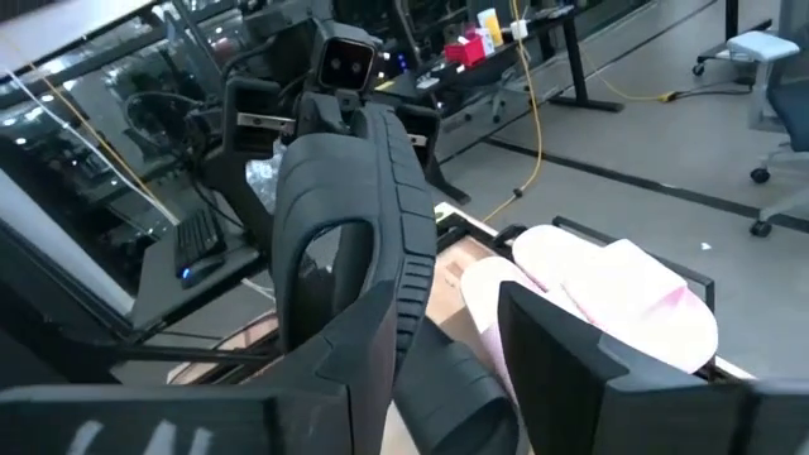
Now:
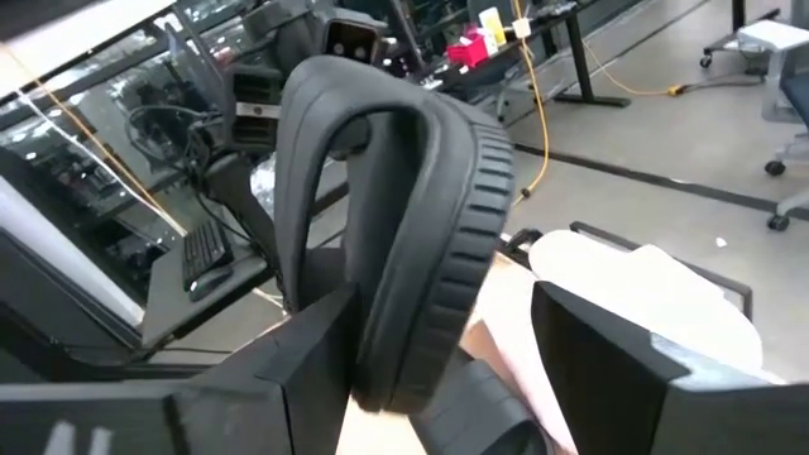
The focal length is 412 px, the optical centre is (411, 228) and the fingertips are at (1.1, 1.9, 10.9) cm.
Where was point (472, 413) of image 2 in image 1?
[450, 390]
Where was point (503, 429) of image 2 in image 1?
[479, 404]
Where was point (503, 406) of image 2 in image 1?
[480, 384]
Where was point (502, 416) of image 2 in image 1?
[478, 393]
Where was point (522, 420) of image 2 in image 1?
[497, 397]
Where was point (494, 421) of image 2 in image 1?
[471, 397]
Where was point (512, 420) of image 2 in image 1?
[488, 396]
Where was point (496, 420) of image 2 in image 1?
[472, 396]
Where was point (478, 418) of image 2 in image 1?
[456, 394]
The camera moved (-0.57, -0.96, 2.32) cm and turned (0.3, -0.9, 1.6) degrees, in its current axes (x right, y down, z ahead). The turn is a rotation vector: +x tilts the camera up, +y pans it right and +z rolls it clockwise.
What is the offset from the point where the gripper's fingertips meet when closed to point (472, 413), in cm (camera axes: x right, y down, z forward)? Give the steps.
Same point in image 1: (450, 390)
Lens distortion: small, but there's too little parallax to triangulate reliably
Depth ≈ 33.9 cm
Right of the camera ≈ 5.0 cm
Down from the camera ≈ 15.4 cm
From the fingertips = (right, down, depth) − fingertips = (5.0, 15.4, 33.9) − (1.1, 1.9, 10.9) = (3.9, 13.5, 23.0) cm
Would closing now pinch that exact spot? no
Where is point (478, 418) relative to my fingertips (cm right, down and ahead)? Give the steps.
Same point in image 1: (456, 394)
Lens distortion: small
Without the rotation = (456, 394) rotated by (-0.3, 0.9, -1.6) degrees = (467, 395)
Shift in y = 395 − 418 = -23 px
Pixels from centre = 395 − 228 = 167 px
Depth = (focal length × move down − pixels from centre × move ahead) / shift = (412 × (-0.96) − 167 × 2.32) / (-23) = (-395.52 − 387.44) / (-23) = -782.96 / (-23) = 34.0 cm
Right of the camera = (x − centre x) × depth / focal length = (478 − 411) × 34.0 / 412 = 5.5 cm
Down from the camera = (y − centre y) × depth / focal length = (418 − 228) × 34.0 / 412 = 15.7 cm
From the fingertips = (right, down, depth) − fingertips = (5.5, 15.7, 34.0) − (1.1, 1.9, 10.9) = (4.4, 13.8, 23.1) cm
Would closing now pinch that exact spot? no
